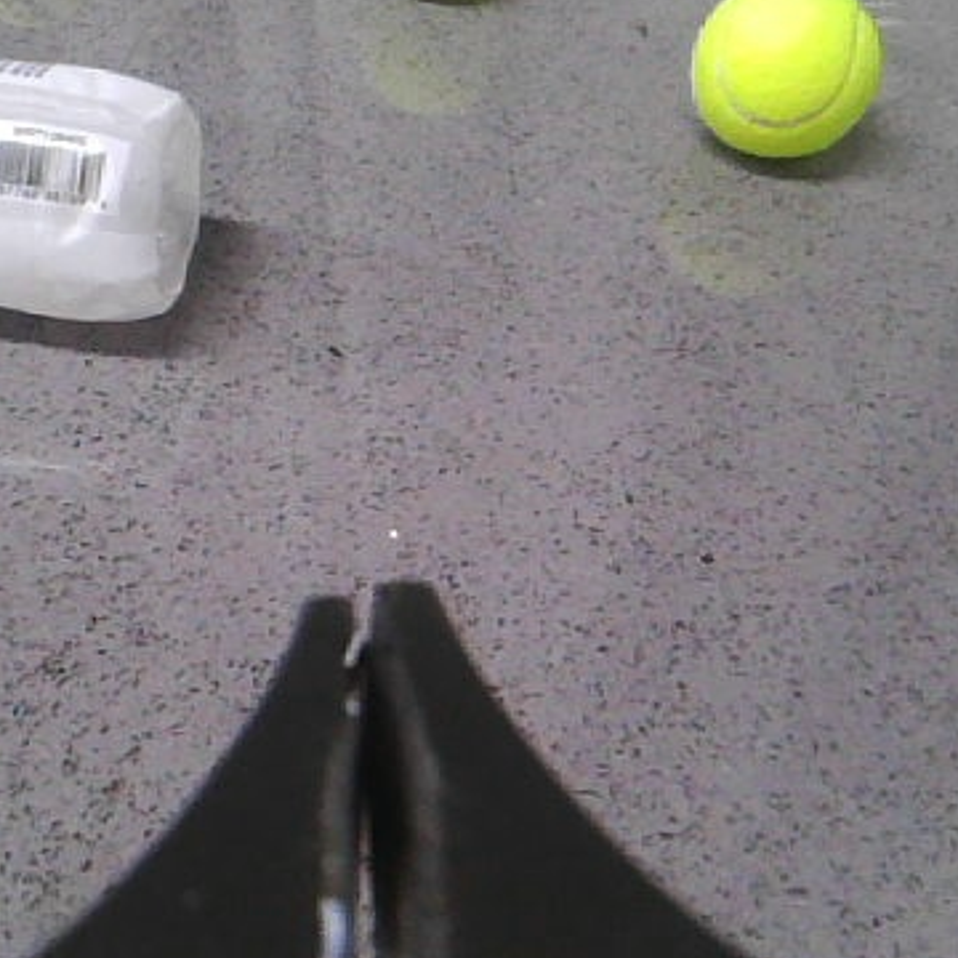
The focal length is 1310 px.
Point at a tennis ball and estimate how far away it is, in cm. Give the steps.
Location: (786, 67)
Edge pixels: (693, 66), (879, 66)
Size in pixels = 879 - 693 = 186 px
True size ≈ 6.5 cm
Depth = focal length · true size / size in pixels = 1310 · 6.5 / 186 = 45.8 cm
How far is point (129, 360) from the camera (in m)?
0.39
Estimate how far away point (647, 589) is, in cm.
33.6
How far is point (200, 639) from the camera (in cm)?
31.6
